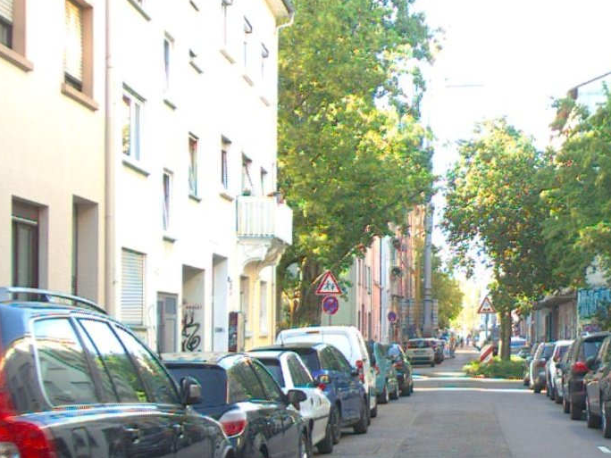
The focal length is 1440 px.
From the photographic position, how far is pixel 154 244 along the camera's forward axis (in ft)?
92.1

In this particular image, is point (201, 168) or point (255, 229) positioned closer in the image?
point (201, 168)

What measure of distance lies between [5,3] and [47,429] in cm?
1432

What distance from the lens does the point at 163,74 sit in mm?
29102

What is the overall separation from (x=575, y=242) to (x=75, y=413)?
38246 mm

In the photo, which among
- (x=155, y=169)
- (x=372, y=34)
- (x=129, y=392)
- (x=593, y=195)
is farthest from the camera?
(x=372, y=34)

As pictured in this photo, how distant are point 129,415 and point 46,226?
1428cm

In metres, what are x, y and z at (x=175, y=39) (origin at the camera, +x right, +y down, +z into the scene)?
(-2.61, -3.69, 30.57)

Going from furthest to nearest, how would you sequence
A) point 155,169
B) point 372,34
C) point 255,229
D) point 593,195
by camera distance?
point 372,34 > point 593,195 > point 255,229 > point 155,169

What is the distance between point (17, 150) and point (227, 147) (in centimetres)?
1788

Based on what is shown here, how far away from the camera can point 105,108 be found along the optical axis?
2451cm

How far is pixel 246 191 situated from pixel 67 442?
32.5 metres

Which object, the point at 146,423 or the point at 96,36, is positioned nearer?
the point at 146,423

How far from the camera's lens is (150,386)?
26.9 ft

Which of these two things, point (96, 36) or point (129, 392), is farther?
point (96, 36)

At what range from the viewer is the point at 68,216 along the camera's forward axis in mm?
22225

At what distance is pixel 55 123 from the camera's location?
71.2ft

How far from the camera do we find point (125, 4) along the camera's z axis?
2588cm

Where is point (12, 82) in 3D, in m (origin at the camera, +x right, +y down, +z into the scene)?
(-3.81, -1.82, 19.81)

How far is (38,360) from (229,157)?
102 ft

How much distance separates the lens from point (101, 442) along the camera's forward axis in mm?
6805

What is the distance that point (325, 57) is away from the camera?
175 feet

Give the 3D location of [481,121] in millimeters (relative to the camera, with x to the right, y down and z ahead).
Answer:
(7468, -4386, 61630)
